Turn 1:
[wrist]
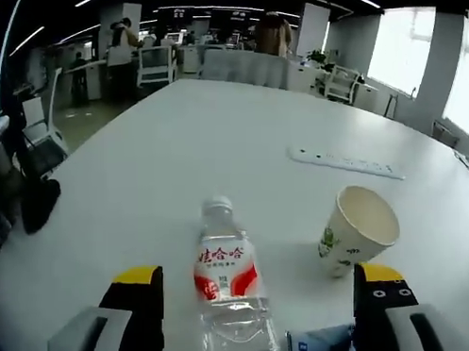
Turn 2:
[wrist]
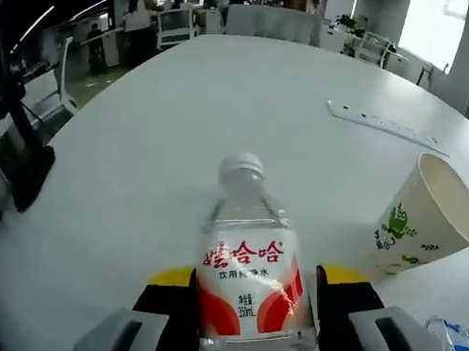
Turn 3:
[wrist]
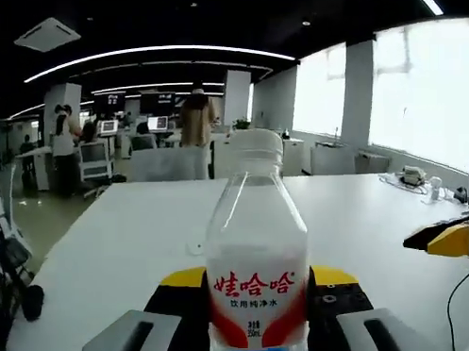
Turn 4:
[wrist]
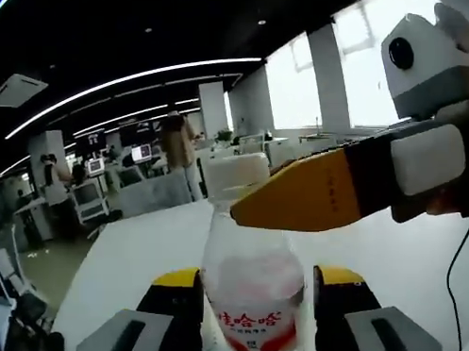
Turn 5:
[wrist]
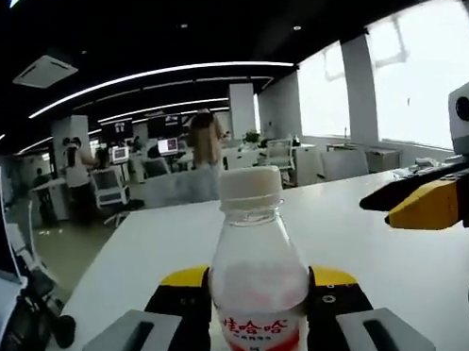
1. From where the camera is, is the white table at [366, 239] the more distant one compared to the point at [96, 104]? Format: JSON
{"result": false}
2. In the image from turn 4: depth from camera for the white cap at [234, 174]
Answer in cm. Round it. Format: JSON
{"result_cm": 9}
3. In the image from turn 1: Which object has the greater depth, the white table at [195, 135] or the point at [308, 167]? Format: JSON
{"result": "white table at [195, 135]"}
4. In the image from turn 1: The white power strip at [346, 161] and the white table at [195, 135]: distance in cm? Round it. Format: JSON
{"result_cm": 32}
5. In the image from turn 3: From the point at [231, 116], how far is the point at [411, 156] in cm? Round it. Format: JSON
{"result_cm": 492}
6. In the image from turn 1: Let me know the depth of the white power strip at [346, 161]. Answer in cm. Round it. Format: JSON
{"result_cm": 37}
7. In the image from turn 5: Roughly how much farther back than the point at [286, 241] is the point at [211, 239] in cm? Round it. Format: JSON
{"result_cm": 58}
